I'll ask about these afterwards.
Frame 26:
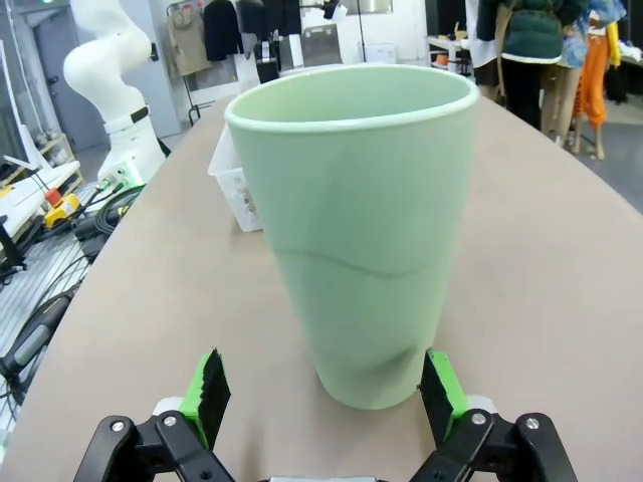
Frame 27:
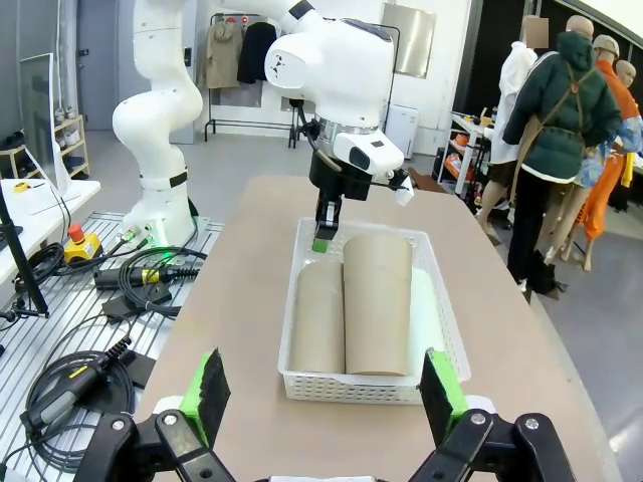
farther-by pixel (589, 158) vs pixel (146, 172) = 34 in
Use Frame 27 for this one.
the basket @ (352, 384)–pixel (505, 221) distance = 113 in
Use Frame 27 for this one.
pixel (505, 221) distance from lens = 110 in
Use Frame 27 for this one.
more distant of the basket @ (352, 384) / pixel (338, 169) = Pixel (338, 169)
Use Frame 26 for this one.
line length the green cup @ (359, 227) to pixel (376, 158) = 1 in
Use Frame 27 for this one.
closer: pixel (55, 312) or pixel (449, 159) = Pixel (55, 312)
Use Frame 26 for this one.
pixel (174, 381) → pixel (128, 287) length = 5 in
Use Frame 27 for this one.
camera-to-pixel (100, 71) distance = 135 in
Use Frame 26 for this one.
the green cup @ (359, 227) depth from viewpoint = 4 in
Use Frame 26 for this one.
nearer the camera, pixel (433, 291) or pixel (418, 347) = Pixel (433, 291)
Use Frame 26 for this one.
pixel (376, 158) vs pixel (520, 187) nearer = Pixel (376, 158)
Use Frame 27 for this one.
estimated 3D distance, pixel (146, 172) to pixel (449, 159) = 113 in
